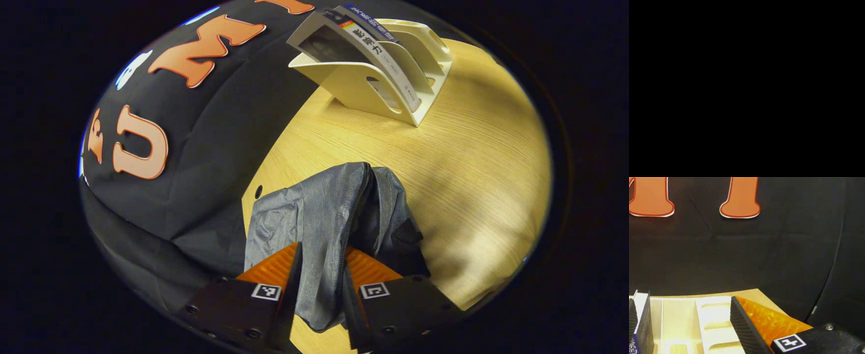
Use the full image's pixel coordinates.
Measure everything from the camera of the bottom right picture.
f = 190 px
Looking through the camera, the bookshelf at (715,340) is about 12.4 inches away.
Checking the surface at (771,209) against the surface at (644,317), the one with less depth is the surface at (644,317).
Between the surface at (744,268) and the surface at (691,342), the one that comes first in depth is the surface at (691,342).
